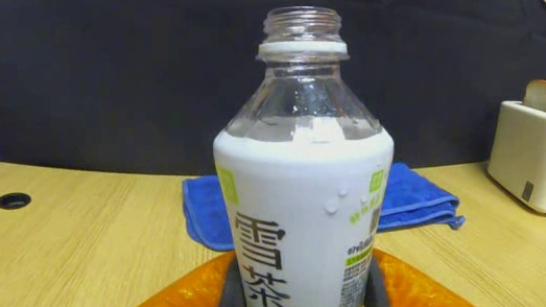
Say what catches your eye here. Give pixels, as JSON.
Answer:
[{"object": "uncapped water bottle", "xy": [302, 218]}]

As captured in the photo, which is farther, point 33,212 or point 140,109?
point 140,109

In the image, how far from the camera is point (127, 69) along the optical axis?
24.6 centimetres

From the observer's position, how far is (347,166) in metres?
0.08

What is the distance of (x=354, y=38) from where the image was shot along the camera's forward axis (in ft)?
0.80

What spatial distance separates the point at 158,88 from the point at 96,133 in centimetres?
7.6

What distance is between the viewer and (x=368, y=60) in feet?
0.83

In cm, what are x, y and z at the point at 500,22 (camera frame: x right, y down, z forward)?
(21.7, -13.5, 24.0)

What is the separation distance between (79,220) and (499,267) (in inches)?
10.49

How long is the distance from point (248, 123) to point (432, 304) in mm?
86

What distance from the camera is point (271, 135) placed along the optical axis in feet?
0.28

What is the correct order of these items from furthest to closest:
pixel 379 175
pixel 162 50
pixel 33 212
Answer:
pixel 162 50, pixel 33 212, pixel 379 175

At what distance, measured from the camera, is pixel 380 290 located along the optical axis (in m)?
0.10

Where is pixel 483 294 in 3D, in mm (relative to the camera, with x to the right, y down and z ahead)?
(105, 89, 134)

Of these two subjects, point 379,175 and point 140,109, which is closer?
point 379,175

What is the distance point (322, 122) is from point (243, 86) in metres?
0.18

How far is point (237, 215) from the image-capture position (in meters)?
0.10

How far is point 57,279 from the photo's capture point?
13.9cm
